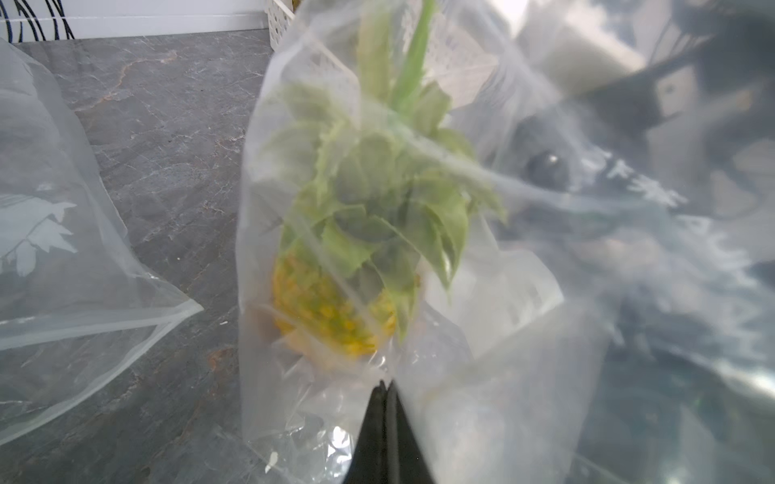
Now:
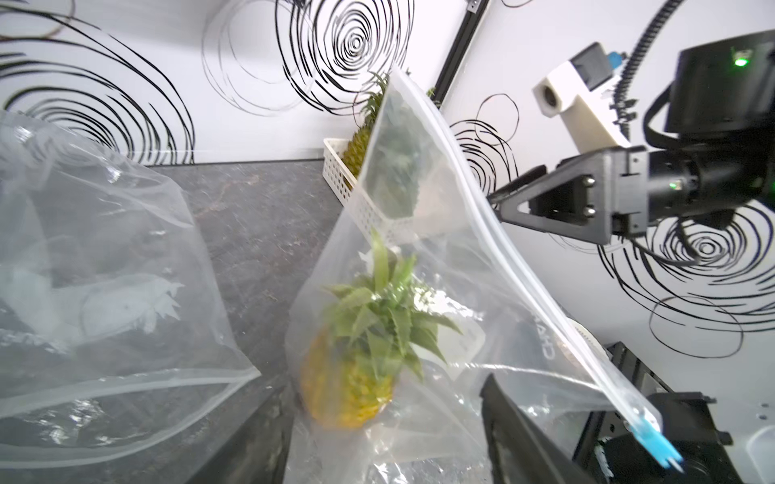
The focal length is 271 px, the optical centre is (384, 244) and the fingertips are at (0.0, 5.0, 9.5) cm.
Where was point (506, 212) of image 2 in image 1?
out of view
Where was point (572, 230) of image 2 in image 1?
out of view
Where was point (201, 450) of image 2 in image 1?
[133, 416]
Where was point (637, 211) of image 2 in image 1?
out of view
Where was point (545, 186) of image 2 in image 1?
out of view
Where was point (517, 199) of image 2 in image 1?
out of view
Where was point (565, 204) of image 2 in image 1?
out of view
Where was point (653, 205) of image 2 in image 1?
out of view
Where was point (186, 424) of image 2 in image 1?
[100, 385]
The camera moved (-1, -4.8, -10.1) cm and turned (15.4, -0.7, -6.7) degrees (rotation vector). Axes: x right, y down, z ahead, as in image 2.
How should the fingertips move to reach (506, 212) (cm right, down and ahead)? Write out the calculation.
Same point in image 1: out of view, so can't triangulate
Depth by eye ≈ 22.0 cm
Right of the camera = (x - centre x) * depth / focal length = (506 - 384) * 22.0 / 271 = 9.9 cm
Down from the camera = (y - centre y) * depth / focal length = (212 - 244) * 22.0 / 271 = -2.6 cm
Offset = (right, down, depth) - fingertips = (9.9, -2.6, 22.0) - (0.0, 5.0, 9.5) = (9.9, -7.6, 12.5) cm
Between the fingers? no
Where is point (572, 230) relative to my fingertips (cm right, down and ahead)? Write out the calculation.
Same point in image 1: out of view, so can't triangulate
Depth by eye ≈ 21.1 cm
Right of the camera = (x - centre x) * depth / focal length = (572 - 384) * 21.1 / 271 = 14.6 cm
Down from the camera = (y - centre y) * depth / focal length = (230 - 244) * 21.1 / 271 = -1.1 cm
Offset = (right, down, depth) - fingertips = (14.6, -1.1, 21.1) - (0.0, 5.0, 9.5) = (14.6, -6.1, 11.6) cm
Between the fingers? no
